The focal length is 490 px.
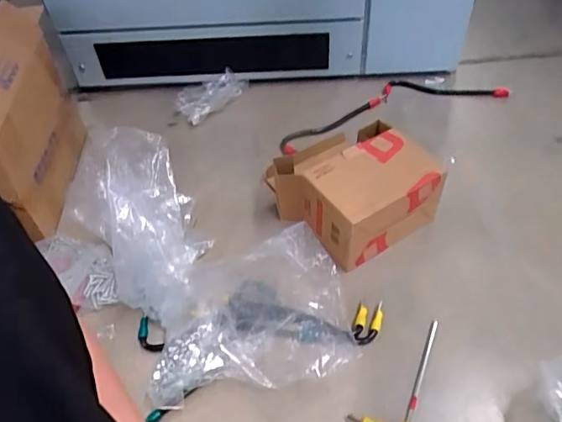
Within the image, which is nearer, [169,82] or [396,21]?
[396,21]

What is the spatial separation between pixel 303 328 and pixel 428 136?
0.441 m

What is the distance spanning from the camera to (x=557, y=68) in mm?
1071

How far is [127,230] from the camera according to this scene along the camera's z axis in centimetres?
60.7

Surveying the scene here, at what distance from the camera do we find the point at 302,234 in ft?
1.893

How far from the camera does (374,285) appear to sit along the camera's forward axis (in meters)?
0.703

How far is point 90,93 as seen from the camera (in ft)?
3.477

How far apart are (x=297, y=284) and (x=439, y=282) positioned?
25.9 centimetres

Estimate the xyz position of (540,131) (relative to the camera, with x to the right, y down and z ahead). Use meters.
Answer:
(0.481, -0.147, 0.915)

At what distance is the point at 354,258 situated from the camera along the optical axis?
72.2cm

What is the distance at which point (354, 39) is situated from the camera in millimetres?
975

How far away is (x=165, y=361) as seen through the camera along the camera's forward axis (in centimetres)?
64.6

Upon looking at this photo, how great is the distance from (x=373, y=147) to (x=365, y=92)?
0.958 feet

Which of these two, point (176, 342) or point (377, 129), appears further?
point (377, 129)

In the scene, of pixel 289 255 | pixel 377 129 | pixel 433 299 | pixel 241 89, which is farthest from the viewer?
pixel 241 89

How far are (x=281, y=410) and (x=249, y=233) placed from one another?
0.298 m

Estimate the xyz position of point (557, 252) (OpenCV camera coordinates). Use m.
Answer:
(0.413, 0.062, 0.739)

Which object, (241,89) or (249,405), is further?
(241,89)

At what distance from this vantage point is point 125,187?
24.52 inches

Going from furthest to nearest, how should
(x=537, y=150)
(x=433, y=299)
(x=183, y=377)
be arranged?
(x=537, y=150) > (x=433, y=299) > (x=183, y=377)

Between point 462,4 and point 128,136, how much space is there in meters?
0.672

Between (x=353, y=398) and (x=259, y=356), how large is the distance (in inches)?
4.99

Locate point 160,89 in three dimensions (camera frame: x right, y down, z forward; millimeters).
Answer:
(-259, -261, 1062)
